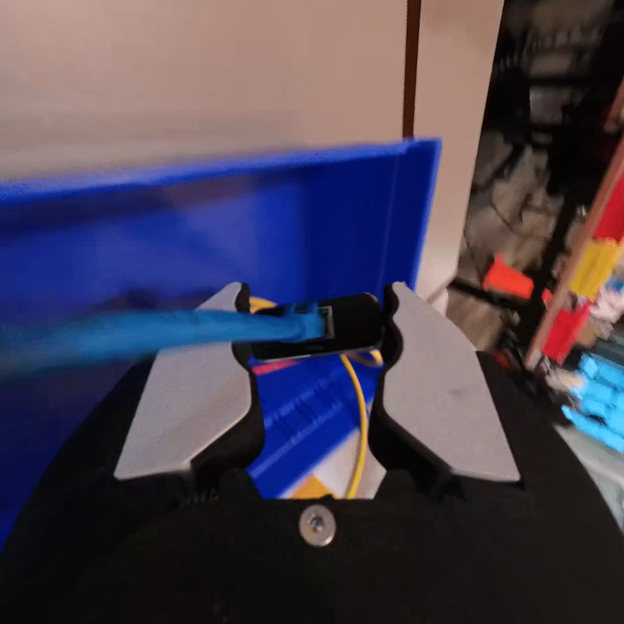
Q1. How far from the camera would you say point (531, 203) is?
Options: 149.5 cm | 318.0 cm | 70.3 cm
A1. 318.0 cm

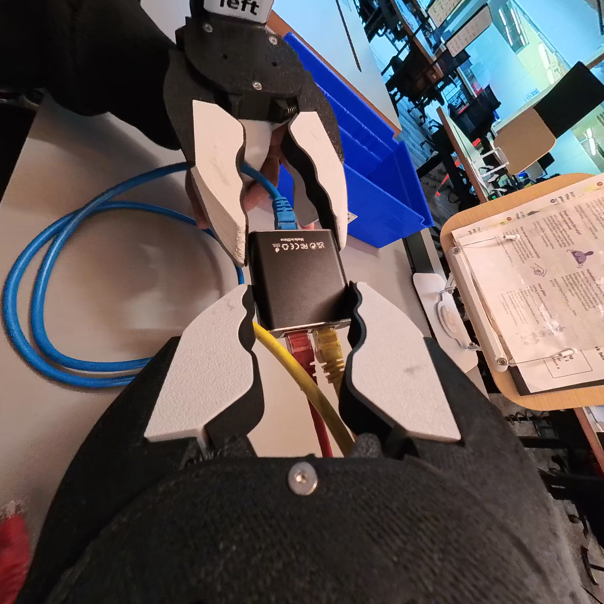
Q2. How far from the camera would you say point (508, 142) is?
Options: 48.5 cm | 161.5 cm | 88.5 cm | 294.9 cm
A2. 161.5 cm

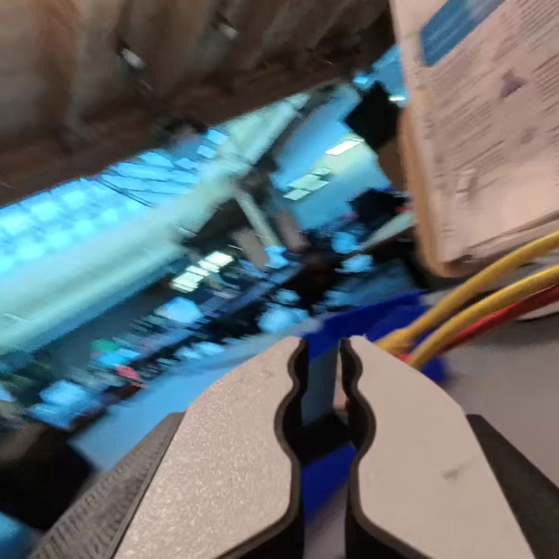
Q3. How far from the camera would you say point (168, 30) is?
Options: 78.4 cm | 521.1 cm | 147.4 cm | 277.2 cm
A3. 521.1 cm

